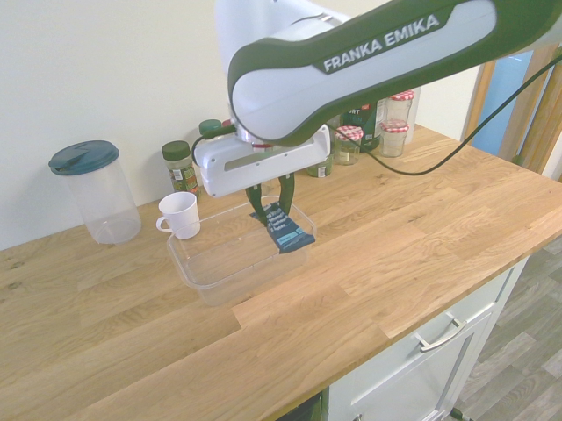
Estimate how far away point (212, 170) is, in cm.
46.5
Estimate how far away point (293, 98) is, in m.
0.28
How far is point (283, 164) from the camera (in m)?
0.51
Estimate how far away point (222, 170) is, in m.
0.47
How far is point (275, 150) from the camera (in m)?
0.49
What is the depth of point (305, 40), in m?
0.28
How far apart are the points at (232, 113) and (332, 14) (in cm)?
16.9
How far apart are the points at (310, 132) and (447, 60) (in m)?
0.12
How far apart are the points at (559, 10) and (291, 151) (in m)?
0.34
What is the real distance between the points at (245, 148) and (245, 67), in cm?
17.8
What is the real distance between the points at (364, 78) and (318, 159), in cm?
27.8
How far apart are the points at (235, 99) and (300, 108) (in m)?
0.06
